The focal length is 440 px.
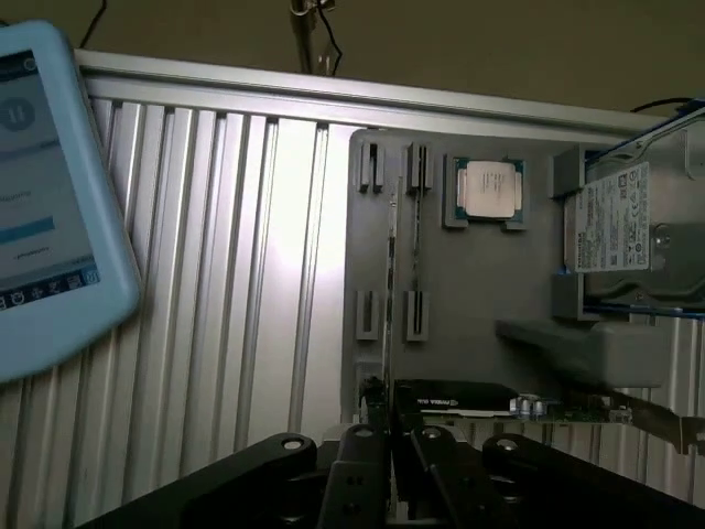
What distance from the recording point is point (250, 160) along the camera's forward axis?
13.12 inches

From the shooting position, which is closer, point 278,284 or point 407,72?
point 278,284

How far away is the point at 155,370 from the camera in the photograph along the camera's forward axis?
32.2 centimetres

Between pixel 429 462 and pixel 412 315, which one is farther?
pixel 412 315

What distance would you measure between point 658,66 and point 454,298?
4.587 feet

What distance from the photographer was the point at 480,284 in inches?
12.99

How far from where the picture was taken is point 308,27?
0.54 meters

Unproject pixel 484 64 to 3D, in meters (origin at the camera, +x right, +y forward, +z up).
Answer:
(0.379, 1.231, 0.586)

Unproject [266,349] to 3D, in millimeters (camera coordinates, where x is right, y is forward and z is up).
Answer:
(-65, 329, -61)

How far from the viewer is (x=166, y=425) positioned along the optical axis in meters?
0.32

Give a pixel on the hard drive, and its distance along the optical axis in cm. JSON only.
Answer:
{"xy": [665, 262], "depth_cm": 22.6}

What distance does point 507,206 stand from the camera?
0.32 m

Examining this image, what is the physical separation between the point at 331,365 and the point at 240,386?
7.0cm

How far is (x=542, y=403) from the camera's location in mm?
265

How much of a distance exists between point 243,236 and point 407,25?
113.6 centimetres

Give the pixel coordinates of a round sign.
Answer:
(14, 114)

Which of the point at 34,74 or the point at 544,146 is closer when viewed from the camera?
the point at 34,74

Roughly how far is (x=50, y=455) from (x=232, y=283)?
0.598 feet

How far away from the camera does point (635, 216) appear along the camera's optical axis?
9.86 inches
